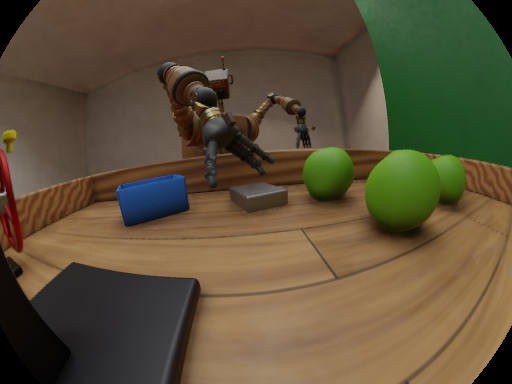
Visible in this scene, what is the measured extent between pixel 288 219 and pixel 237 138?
0.723ft

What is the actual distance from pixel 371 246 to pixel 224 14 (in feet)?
9.776

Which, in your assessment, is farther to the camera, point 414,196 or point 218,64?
point 218,64

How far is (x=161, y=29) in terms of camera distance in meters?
1.517

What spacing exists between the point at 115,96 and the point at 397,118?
15.468 feet

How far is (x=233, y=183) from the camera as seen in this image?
0.558m

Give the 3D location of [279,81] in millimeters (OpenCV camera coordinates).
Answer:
(443, -2083, 2806)

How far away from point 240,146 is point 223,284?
32.9cm

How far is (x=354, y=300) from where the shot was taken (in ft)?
0.364

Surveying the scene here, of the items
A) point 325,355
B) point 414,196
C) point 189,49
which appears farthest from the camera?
point 189,49

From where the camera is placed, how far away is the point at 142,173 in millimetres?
523

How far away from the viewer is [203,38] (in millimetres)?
2056

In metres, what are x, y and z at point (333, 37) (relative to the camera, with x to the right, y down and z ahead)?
(1.392, -2.775, 2.023)

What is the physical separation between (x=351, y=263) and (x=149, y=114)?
374.8 centimetres

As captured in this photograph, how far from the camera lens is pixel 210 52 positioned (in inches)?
100.52

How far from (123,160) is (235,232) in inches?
152.56

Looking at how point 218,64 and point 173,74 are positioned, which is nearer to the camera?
point 173,74

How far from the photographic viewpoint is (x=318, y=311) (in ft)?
0.358

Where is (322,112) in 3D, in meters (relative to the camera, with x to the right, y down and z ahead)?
(1.303, -1.557, 2.996)

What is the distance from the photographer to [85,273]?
11.3cm

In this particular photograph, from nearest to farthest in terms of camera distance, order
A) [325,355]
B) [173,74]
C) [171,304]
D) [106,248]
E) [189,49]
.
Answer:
[325,355] < [171,304] < [106,248] < [173,74] < [189,49]

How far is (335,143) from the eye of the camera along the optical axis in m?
3.154

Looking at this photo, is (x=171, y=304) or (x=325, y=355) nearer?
(x=325, y=355)
